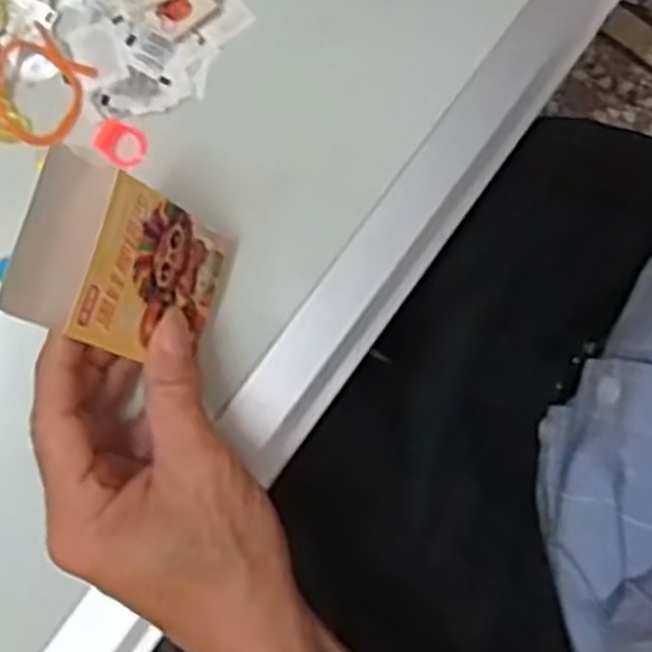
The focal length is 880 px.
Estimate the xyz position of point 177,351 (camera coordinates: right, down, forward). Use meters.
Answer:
(-0.061, 0.010, 0.360)

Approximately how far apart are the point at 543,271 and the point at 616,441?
0.734ft

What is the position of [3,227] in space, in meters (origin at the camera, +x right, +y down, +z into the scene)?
(-0.153, -0.046, 0.400)

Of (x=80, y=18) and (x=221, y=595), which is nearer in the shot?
(x=221, y=595)

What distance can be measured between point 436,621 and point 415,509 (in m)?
0.06

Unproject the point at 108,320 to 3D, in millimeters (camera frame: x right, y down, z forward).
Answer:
(-83, -2, 332)

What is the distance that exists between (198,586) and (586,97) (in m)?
1.04

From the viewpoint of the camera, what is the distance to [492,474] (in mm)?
519

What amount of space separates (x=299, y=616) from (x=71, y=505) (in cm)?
9.4

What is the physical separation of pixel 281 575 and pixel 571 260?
0.30 metres

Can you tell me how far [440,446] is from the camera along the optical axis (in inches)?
20.88

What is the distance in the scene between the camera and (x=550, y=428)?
456 millimetres

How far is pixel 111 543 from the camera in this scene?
32.9cm

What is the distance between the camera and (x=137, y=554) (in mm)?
330

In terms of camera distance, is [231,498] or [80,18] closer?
[231,498]

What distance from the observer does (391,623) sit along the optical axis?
0.49m

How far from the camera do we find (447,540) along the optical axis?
1.680 feet

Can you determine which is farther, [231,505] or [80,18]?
[80,18]

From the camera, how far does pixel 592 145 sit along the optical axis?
0.58 m

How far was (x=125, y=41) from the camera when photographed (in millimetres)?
408

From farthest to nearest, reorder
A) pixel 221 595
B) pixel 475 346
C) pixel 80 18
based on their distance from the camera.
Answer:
1. pixel 475 346
2. pixel 80 18
3. pixel 221 595

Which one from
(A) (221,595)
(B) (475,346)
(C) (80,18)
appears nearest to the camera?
(A) (221,595)

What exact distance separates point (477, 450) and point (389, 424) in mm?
50
